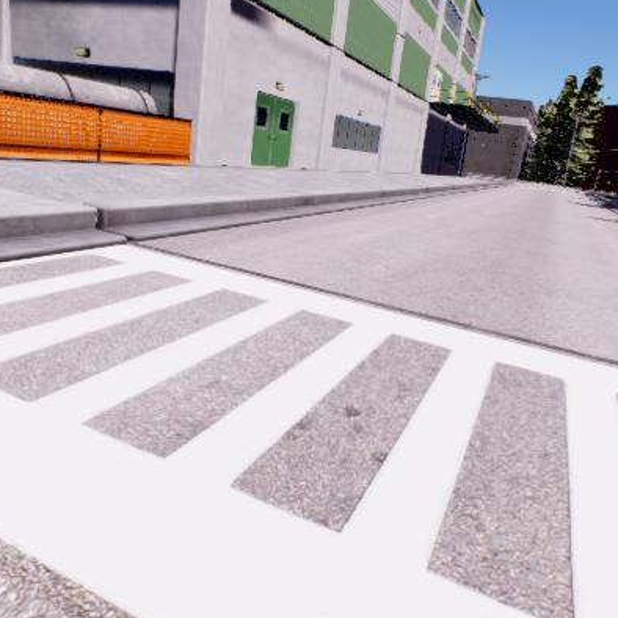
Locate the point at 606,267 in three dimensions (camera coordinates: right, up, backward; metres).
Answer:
(4.46, 0.63, -7.11)

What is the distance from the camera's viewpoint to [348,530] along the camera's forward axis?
170 centimetres

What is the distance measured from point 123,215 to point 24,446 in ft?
12.8

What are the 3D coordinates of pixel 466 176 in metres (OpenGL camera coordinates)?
(15.94, 13.44, -48.09)

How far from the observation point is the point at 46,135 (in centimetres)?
1030

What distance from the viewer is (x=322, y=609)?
4.67 feet

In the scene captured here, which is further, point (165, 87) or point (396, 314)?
point (165, 87)

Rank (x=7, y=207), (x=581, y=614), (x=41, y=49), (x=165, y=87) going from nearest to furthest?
(x=581, y=614) → (x=7, y=207) → (x=165, y=87) → (x=41, y=49)

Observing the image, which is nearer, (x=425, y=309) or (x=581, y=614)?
(x=581, y=614)

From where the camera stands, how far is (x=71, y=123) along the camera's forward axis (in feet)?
35.0

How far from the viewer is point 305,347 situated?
308cm

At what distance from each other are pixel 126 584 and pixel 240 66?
16.0m

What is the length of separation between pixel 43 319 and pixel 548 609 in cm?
285

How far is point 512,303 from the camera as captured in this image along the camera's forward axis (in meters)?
4.56

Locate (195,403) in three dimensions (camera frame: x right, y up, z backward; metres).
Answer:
(-0.49, -0.41, -2.35)

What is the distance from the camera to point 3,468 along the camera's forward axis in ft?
6.07

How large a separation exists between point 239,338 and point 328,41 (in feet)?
62.9

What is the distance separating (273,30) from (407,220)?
10.4 m

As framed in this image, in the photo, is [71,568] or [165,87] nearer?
[71,568]

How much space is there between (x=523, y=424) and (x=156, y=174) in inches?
421

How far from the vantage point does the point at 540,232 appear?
10.3 m

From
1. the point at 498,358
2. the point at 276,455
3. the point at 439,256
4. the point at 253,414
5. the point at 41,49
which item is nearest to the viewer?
the point at 276,455

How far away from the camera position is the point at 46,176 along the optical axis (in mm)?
8685
